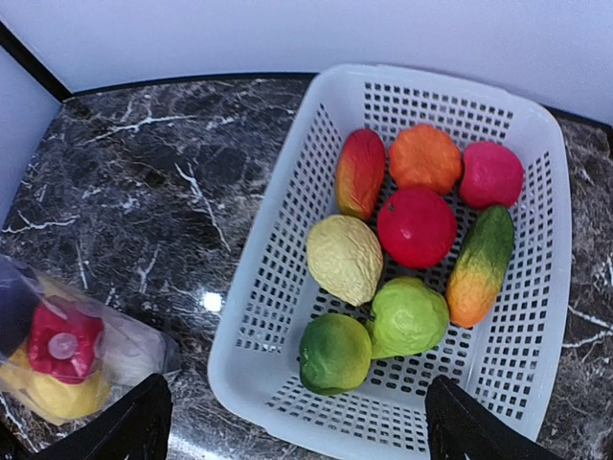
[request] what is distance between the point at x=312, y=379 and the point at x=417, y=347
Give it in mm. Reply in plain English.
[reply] Close to 92 mm.
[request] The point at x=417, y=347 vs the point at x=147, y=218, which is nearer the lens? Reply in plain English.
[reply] The point at x=417, y=347 is closer to the camera.
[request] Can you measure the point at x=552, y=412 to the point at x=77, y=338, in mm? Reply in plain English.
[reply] It comes to 477 mm.
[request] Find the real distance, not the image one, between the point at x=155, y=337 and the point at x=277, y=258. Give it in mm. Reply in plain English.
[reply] ~164 mm
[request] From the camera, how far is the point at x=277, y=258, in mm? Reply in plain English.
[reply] 287 mm or so.
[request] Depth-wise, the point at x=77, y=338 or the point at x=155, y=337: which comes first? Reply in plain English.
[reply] the point at x=77, y=338
